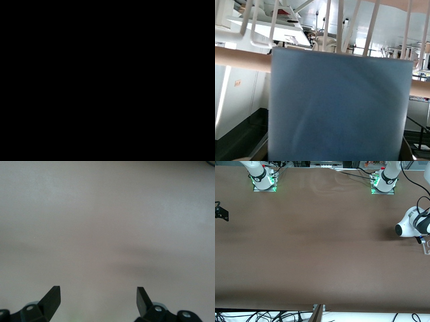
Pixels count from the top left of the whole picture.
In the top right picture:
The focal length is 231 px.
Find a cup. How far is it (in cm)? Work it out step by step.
Location: (338, 121)
Endpoints: (268, 119), (403, 128)
Span in the image = sqrt((403 - 268)^2 + (128 - 119)^2) = 135 px
Physical span: about 7.1 cm
Distance from the camera = focal length * physical span / span in the image = 231 * 7.1 / 135 = 12.1 cm
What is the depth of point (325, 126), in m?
0.112
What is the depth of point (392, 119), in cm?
11.8
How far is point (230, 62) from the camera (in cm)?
16.7
